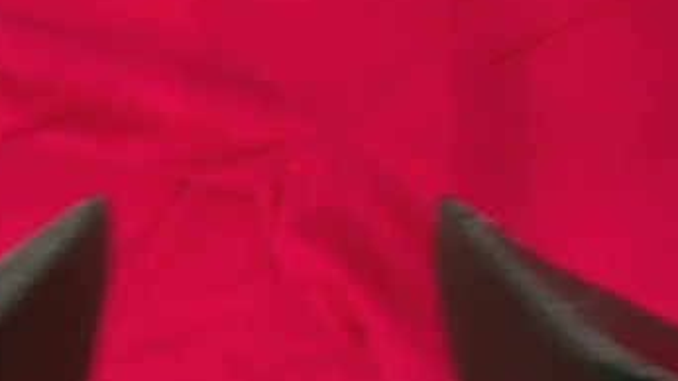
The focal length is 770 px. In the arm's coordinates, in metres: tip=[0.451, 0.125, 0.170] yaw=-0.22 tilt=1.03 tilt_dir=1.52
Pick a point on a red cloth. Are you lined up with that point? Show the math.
Red cloth: pixel (574, 32)
Spot straight below the gripper: (381, 220)
Offset right in the picture ≈ 0.072 m
Offset up in the picture ≈ 0.064 m
Picture right, in the arm's axes = (cos(yaw), sin(yaw)) = (cos(-0.22), sin(-0.22)) = (0.976, -0.218)
Picture up, in the arm's axes = (-sin(yaw), cos(yaw)) = (0.218, 0.976)
Move = offset right · picture right + offset up · picture up = 0.072 · (0.976, -0.218) + 0.064 · (0.218, 0.976) = (0.084, 0.047) m
New position = tip + move = (0.451, 0.125) + (0.084, 0.047) = (0.535, 0.172) m
Distance to move = √(0.084² + 0.047²) = 0.096 m
Lined up (within 0.02 m)? 0.096 ≥ 0.02, so no
